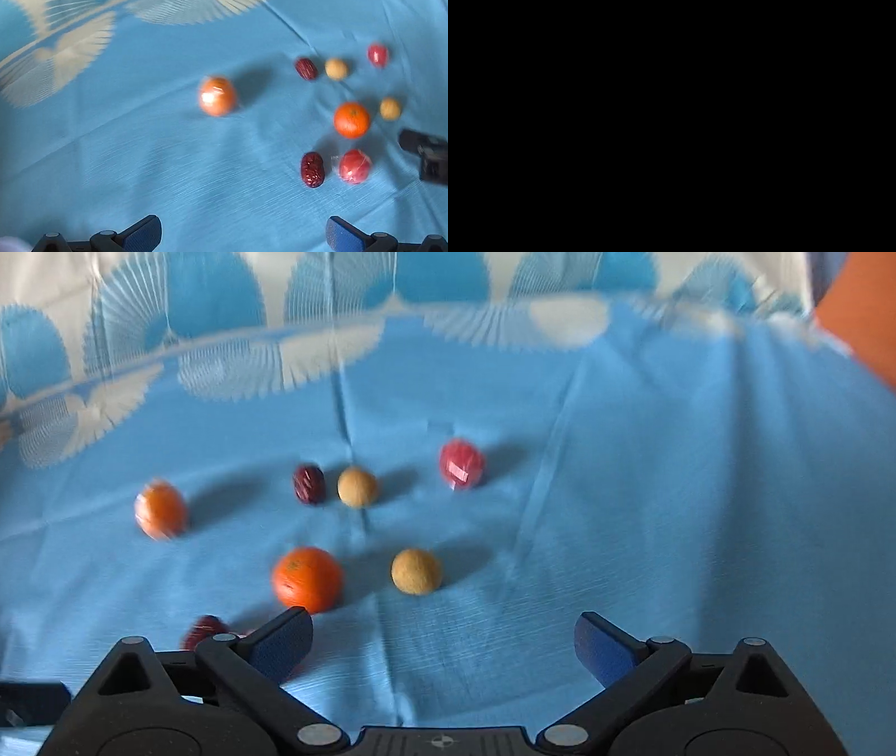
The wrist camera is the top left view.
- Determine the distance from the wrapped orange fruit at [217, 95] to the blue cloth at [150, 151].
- 0.087 m
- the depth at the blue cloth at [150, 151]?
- 0.243 m
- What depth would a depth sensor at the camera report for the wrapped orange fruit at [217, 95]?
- 0.235 m
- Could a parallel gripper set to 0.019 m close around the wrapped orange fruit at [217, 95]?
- no
